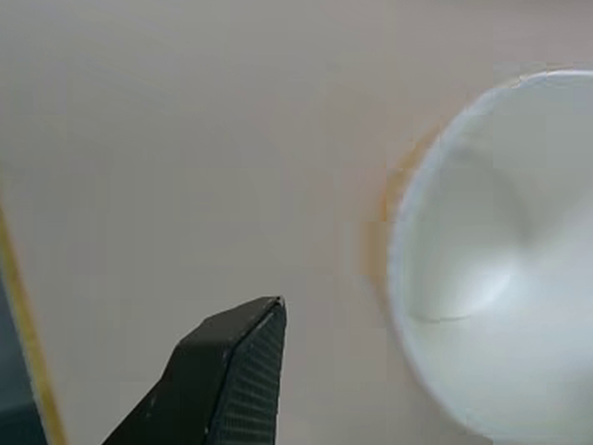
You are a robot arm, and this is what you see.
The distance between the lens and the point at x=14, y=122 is 21.0cm.
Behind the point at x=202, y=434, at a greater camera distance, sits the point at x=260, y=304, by 3.3cm.
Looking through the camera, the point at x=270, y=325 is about 9.4cm away.
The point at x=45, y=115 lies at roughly 21.1cm from the camera.
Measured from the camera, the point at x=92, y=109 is 21.2cm away.
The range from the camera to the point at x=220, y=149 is 21.5cm.
